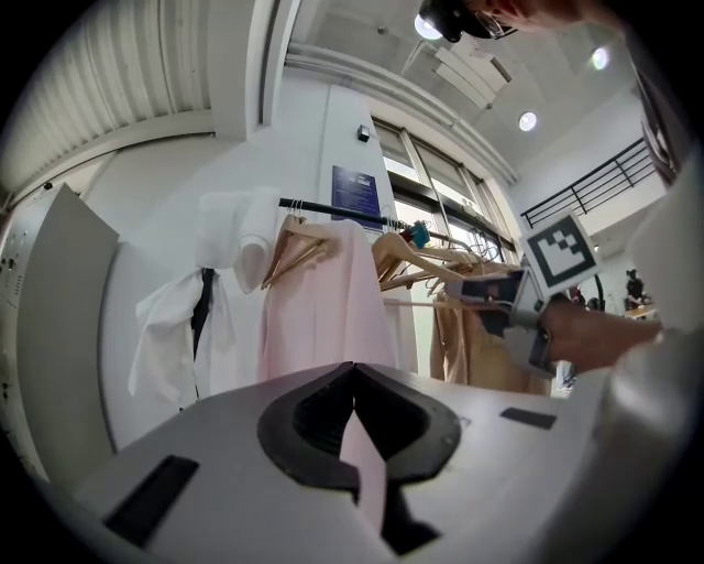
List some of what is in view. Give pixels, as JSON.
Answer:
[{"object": "pink shirt", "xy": [326, 297]}]

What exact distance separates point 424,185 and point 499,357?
5.813ft

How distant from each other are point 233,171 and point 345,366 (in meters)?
1.15

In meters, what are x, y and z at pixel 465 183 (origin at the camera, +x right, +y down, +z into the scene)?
(1.999, -1.727, 2.363)

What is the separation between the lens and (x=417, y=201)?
158.4 centimetres

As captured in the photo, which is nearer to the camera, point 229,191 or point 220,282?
point 220,282

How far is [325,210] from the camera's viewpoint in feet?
1.54

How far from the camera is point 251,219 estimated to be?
11.90 inches

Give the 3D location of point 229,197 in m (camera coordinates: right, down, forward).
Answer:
(-0.301, -0.203, 0.325)

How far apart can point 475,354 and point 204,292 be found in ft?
2.81

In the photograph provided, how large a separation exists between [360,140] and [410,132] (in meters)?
1.96

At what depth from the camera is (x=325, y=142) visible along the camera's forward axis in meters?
1.00

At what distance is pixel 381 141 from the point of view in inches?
78.54

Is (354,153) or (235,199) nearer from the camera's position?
(235,199)

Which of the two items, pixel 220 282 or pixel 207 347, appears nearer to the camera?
pixel 207 347

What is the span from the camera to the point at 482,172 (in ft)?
8.11

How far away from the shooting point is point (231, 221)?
312mm

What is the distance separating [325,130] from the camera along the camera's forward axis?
3.471 feet
